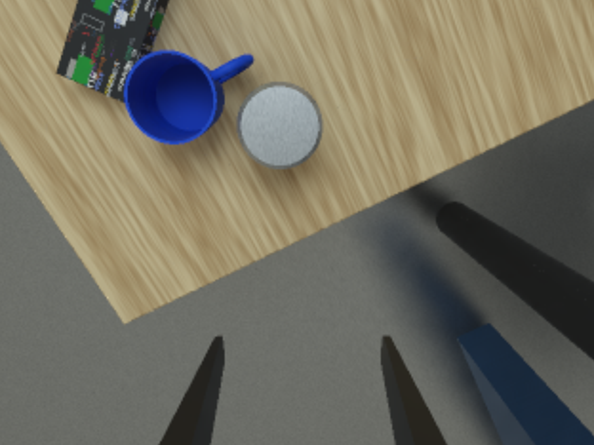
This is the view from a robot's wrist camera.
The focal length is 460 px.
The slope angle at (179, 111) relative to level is 0 degrees.
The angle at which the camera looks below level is 74 degrees.
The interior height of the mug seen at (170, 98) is 8.6 cm.
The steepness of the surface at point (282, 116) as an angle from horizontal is 0 degrees.
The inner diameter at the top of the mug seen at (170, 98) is 7.4 cm.
